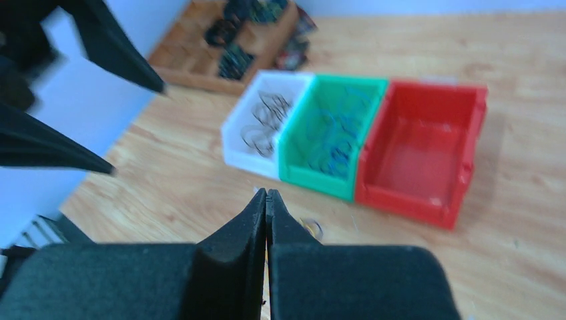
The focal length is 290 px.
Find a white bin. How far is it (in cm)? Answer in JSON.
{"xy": [288, 83], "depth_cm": 51.8}
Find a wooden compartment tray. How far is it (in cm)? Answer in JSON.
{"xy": [183, 59], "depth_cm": 75.8}
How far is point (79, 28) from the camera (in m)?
0.231
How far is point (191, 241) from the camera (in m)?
0.487
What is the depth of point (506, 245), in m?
0.322
